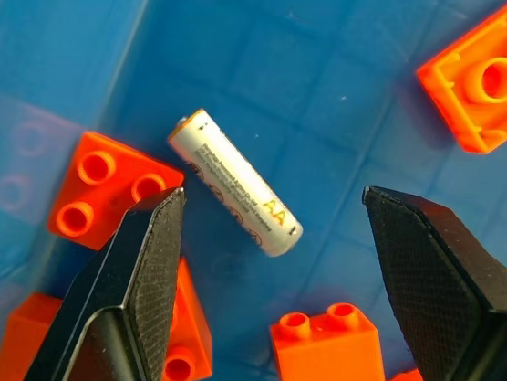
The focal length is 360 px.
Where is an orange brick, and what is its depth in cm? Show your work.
Position in the image: (327, 353)
Edges: (276, 361), (379, 341)
Span in the image = √((379 − 276)² + (361 − 341)²) = 105 px
Actual span ≈ 3.4 cm
Distance = focal length × actual span / span in the image = 360 × 3.4 / 105 = 11.7 cm
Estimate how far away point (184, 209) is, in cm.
12.2
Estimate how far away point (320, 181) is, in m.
0.125
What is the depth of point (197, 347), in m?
0.111
